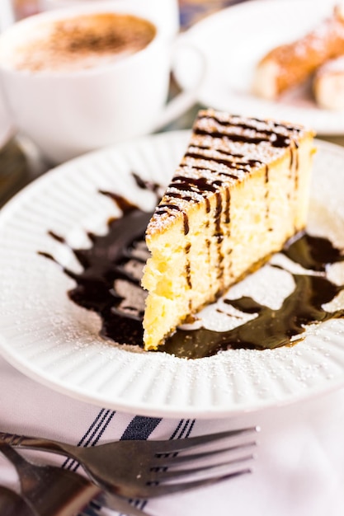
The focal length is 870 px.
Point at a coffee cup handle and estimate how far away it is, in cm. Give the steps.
Position in the image: (187, 93)
Edges: (161, 129), (196, 47)
Span in pixels = √((196 − 161)² + (129 − 47)²) = 89 px
Physical span ≈ 5.2 cm
Depth = focal length × physical span ÷ span in pixels = 870 × 5.2 ÷ 89 = 50.8 cm
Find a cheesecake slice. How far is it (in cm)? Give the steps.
Position in the image: (223, 213)
Edges: (143, 340), (282, 123)
Span in pixels = √((282 − 143)² + (340 − 123)²) = 258 px
Physical span ≈ 12.2 cm
Depth = focal length × physical span ÷ span in pixels = 870 × 12.2 ÷ 258 = 41.1 cm
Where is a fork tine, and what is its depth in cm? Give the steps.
Position in the image: (189, 485)
Edges: (139, 494), (251, 471)
Span in pixels = √((251 − 139)² + (494 − 471)²) = 114 px
Physical span ≈ 4.1 cm
Depth = focal length × physical span ÷ span in pixels = 870 × 4.1 ÷ 114 = 31.3 cm
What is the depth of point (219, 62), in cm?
57.1
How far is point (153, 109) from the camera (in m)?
0.500
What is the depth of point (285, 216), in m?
0.439
